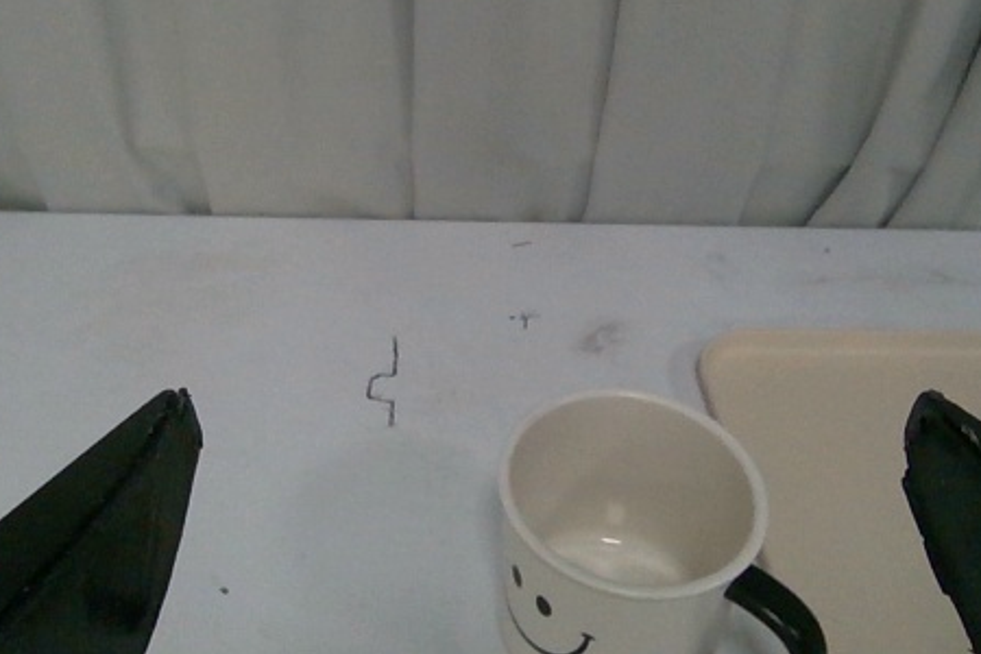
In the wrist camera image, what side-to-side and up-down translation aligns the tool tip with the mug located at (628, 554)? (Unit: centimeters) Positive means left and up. [-6.9, -25.3]
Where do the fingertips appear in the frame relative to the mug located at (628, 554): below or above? above
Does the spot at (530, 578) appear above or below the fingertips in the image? below
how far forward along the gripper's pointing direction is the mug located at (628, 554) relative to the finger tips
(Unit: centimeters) 18.0
